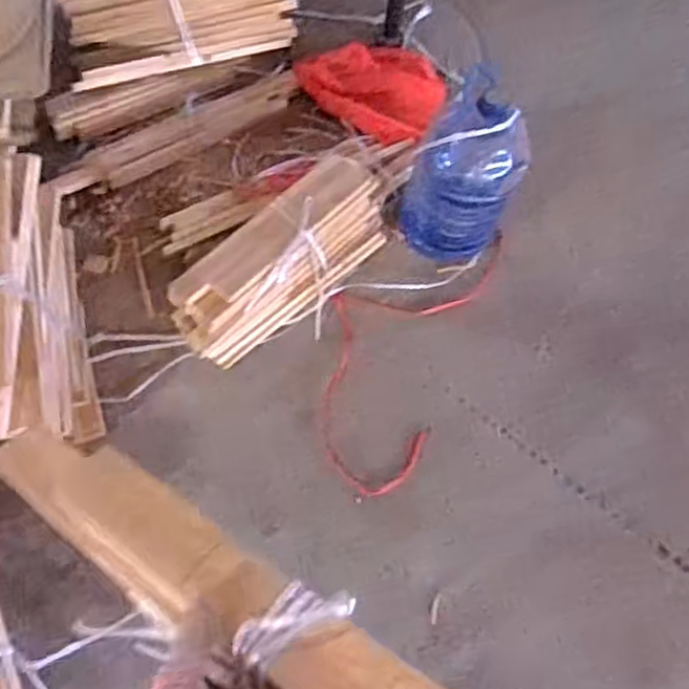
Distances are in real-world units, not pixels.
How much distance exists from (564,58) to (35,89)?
143.1 cm

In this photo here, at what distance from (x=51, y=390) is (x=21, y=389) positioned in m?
0.06

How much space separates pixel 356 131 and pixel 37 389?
2.832 ft

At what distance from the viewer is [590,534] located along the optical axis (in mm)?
1288

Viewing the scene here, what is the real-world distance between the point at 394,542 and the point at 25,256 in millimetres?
772

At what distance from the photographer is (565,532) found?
129.8 cm

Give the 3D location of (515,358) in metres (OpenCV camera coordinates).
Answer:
(0.319, 0.026, 1.362)

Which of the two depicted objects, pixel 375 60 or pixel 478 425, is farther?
pixel 375 60

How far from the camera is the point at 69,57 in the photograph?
4.773ft

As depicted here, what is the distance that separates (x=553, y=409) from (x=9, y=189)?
39.39 inches

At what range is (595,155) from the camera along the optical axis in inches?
73.50

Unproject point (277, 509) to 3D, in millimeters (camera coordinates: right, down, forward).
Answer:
(-117, 287, 1249)

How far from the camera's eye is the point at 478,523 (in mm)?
1308

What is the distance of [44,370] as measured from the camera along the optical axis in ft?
3.63

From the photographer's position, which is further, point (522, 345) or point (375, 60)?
point (375, 60)

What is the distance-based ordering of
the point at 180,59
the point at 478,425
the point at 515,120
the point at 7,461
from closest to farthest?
the point at 7,461, the point at 515,120, the point at 478,425, the point at 180,59

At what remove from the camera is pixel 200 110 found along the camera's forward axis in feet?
5.04

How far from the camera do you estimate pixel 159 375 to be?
1.31 m

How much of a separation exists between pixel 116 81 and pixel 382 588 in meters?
1.13

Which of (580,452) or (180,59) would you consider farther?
(180,59)

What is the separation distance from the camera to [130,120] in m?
1.50

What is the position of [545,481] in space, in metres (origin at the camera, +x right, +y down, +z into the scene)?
(0.364, 0.249, 1.316)

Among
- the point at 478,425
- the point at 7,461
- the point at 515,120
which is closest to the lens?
the point at 7,461
